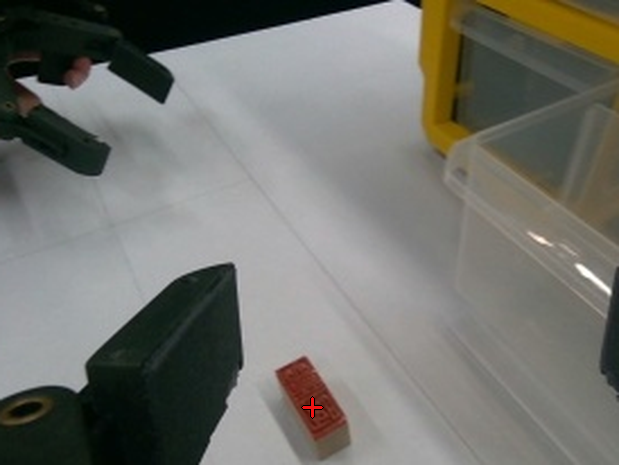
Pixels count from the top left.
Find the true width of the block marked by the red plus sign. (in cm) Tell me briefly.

roughly 1.6 centimetres

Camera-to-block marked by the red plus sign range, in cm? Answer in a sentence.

It's 19.2 centimetres away.

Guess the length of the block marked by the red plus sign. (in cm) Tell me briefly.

4.1 centimetres, roughly.

